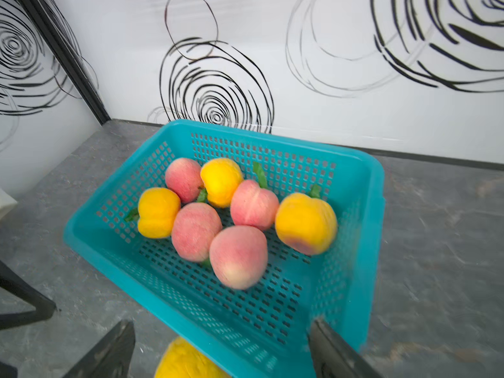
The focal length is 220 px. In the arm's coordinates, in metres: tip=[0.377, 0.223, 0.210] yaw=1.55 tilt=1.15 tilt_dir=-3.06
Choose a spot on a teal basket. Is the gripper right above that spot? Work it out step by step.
Teal basket: at (248, 327)
Going straight down, the gripper lands at: (263, 348)
Error right in the picture ~ -0.016 m
Error up in the picture ~ 0.021 m
Picture right, in the arm's axes = (cos(yaw), sin(yaw)) = (cos(1.55), sin(1.55)) = (0.021, 1.000)
Picture up, in the arm's axes = (-sin(yaw), cos(yaw)) = (-1.000, 0.021)
Move = error right * picture right + error up * picture up = -0.016 * (0.021, 1.000) + 0.021 * (-1.000, 0.021) = (-0.021, -0.016) m
New position = tip + move = (0.377, 0.223) + (-0.021, -0.016) = (0.356, 0.207) m
Length of the move = sqrt((-0.021)**2 + (-0.016)**2) = 0.026 m
Lined up (within 0.02 m)? 0.026 >= 0.02, so no
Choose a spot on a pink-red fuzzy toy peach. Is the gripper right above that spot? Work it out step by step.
Pink-red fuzzy toy peach: at (238, 251)
Going straight down, the gripper lands at: (263, 348)
Error right in the picture ~ -0.017 m
Error up in the picture ~ 0.085 m
Picture right, in the arm's axes = (cos(yaw), sin(yaw)) = (cos(1.55), sin(1.55)) = (0.021, 1.000)
Picture up, in the arm's axes = (-sin(yaw), cos(yaw)) = (-1.000, 0.021)
Move = error right * picture right + error up * picture up = -0.017 * (0.021, 1.000) + 0.085 * (-1.000, 0.021) = (-0.085, -0.015) m
New position = tip + move = (0.377, 0.223) + (-0.085, -0.015) = (0.292, 0.208) m
Length of the move = sqrt((-0.085)**2 + (-0.015)**2) = 0.086 m
Lined up (within 0.02 m)? 0.086 >= 0.02, so no
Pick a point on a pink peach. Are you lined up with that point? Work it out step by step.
Pink peach: at (184, 181)
Going straight down, the gripper lands at: (263, 348)
Error right in the picture ~ -0.105 m
Error up in the picture ~ 0.212 m
Picture right, in the arm's axes = (cos(yaw), sin(yaw)) = (cos(1.55), sin(1.55)) = (0.021, 1.000)
Picture up, in the arm's axes = (-sin(yaw), cos(yaw)) = (-1.000, 0.021)
Move = error right * picture right + error up * picture up = -0.105 * (0.021, 1.000) + 0.212 * (-1.000, 0.021) = (-0.214, -0.101) m
New position = tip + move = (0.377, 0.223) + (-0.214, -0.101) = (0.163, 0.122) m
Length of the move = sqrt((-0.214)**2 + (-0.101)**2) = 0.237 m
Lined up (within 0.02 m)? 0.237 >= 0.02, so no
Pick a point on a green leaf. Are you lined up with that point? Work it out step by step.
Green leaf: at (257, 166)
Going straight down, the gripper lands at: (263, 348)
Error right in the picture ~ 0.017 m (as if seen from straight overhead; perspective puts the point's pixel left of the landing spot)
Error up in the picture ~ 0.193 m
Picture right, in the arm's axes = (cos(yaw), sin(yaw)) = (cos(1.55), sin(1.55)) = (0.021, 1.000)
Picture up, in the arm's axes = (-sin(yaw), cos(yaw)) = (-1.000, 0.021)
Move = error right * picture right + error up * picture up = 0.017 * (0.021, 1.000) + 0.193 * (-1.000, 0.021) = (-0.193, 0.021) m
New position = tip + move = (0.377, 0.223) + (-0.193, 0.021) = (0.184, 0.244) m
Length of the move = sqrt((-0.193)**2 + 0.021**2) = 0.194 m
Lined up (within 0.02 m)? 0.194 >= 0.02, so no
